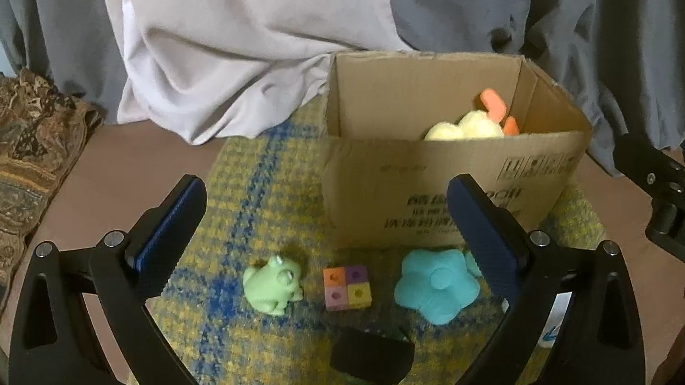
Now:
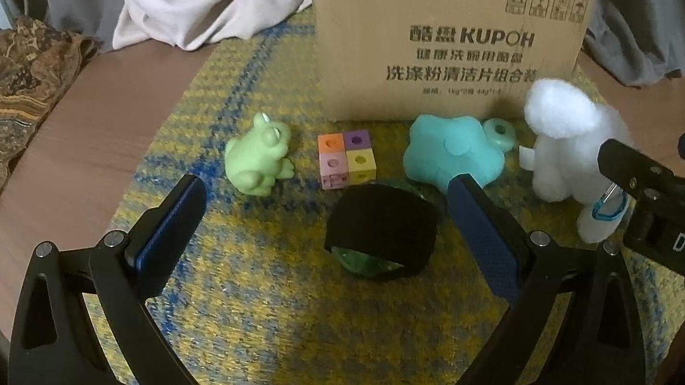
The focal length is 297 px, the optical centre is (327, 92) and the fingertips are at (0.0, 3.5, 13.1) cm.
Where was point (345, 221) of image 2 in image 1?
[346, 356]
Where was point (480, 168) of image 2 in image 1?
[457, 299]
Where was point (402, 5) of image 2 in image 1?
[403, 183]
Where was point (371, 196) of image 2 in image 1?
[365, 340]
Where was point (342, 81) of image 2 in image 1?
[344, 225]
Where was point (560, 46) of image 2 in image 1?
[546, 191]
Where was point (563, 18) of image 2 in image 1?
[552, 172]
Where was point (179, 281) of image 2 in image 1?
[213, 377]
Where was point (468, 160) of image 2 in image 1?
[448, 293]
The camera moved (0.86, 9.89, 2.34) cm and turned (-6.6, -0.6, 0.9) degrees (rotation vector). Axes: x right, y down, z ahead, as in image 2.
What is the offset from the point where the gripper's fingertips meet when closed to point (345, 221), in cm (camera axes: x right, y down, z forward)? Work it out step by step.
Same point in image 1: (346, 356)
Lens distortion: too large to triangulate
Depth: about 13.7 cm
Right of the camera: about 0.9 cm
Down from the camera: about 6.4 cm
Offset = (right, down, depth) - fingertips = (0.9, 6.4, 13.7) - (0.0, 3.5, 13.1) = (0.9, 2.9, 0.6) cm
Would closing now pinch that exact spot? no
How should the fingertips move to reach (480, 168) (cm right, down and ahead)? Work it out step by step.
Same point in image 1: (457, 299)
Lens distortion: too large to triangulate
Depth: about 18.5 cm
Right of the camera: about 10.8 cm
Down from the camera: about 5.4 cm
Offset = (right, down, depth) - fingertips = (10.8, 5.4, 18.5) - (0.0, 3.5, 13.1) = (10.8, 1.9, 5.4) cm
Would closing now pinch that exact spot? no
